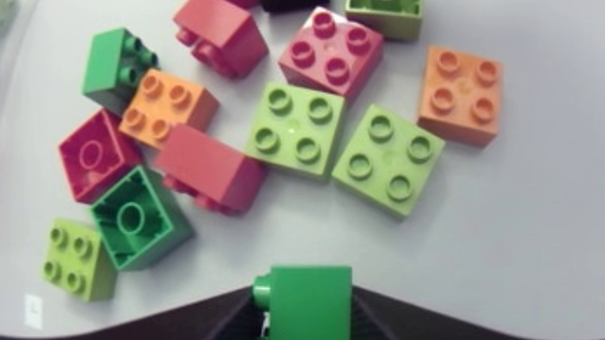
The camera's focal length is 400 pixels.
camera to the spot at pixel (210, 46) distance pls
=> 15.2 cm
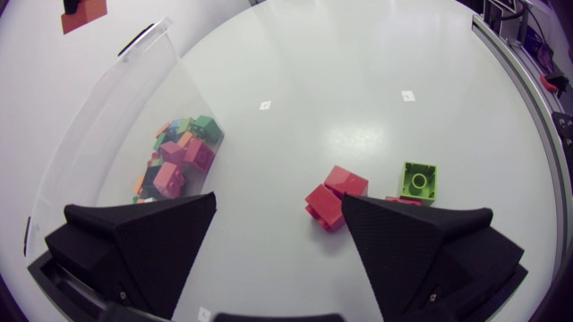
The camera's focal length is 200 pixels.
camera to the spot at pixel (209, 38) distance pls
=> 63.7 cm
